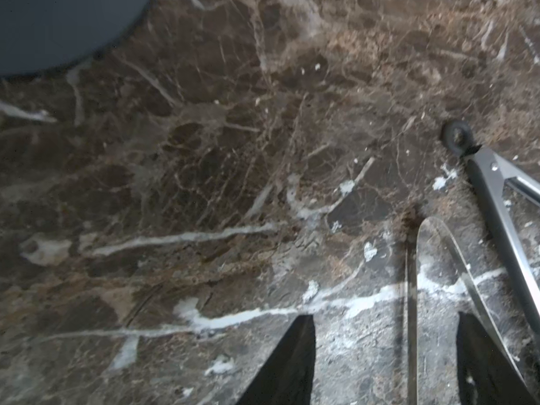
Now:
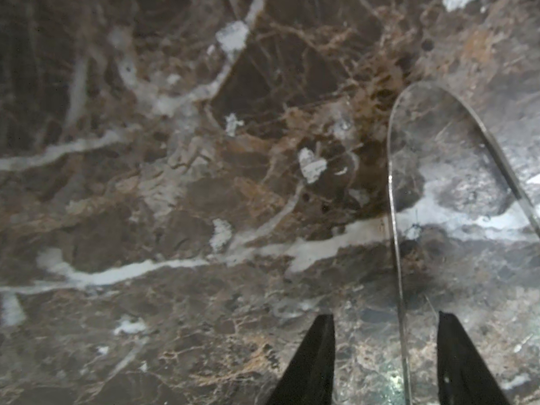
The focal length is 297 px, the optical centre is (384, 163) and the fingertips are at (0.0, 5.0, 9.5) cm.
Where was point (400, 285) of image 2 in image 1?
[404, 328]
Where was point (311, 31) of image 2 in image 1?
[381, 189]
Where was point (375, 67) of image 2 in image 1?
[404, 207]
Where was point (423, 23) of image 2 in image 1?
[425, 192]
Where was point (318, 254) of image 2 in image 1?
[363, 306]
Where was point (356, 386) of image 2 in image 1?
out of view
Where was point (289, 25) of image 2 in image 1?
[372, 185]
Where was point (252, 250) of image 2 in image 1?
[326, 302]
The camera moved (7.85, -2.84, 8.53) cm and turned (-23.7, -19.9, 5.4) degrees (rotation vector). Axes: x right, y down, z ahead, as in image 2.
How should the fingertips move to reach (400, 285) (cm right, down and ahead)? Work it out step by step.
Same point in image 1: (404, 328)
Lens distortion: small
Without the rotation = (404, 328) rotated by (23.7, 19.9, -5.4) degrees = (516, 190)
Parallax in x = 516 - 400 = 116 px
Pixels from centre = 516 - 384 = 132 px
Depth = (focal length * move right - pixels from centre * move ahead) / parallax = (297 * 7.85 - 132 * 8.53) / 116 = (2331.45 - 1125.96) / 116 = 1205.49 / 116 = 10.4 cm
Right of the camera: about 0.5 cm
Down from the camera: about 4.0 cm
From the fingertips = (right, down, depth) - fingertips = (0.5, 4.0, 10.4) - (0.0, 5.0, 9.5) = (0.5, -1.0, 0.9) cm
Between the fingers? maybe
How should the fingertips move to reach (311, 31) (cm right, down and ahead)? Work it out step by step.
Same point in image 1: (381, 189)
Lens distortion: small
Without the rotation = (381, 189) rotated by (23.7, 19.9, -5.4) degrees = (489, 54)
Parallax in x = 489 - 311 = 178 px
Pixels from centre = 489 - 384 = 105 px
Depth = (focal length * move right - pixels from centre * move ahead) / parallax = (297 * 7.85 - 105 * 8.53) / 178 = (2331.45 - 895.65) / 178 = 1435.8 / 178 = 8.1 cm
Right of the camera: about -2.0 cm
Down from the camera: about -3.3 cm
From the fingertips = (right, down, depth) - fingertips = (-2.0, -3.3, 8.1) - (0.0, 5.0, 9.5) = (-2.0, -8.3, -1.4) cm
Between the fingers? no
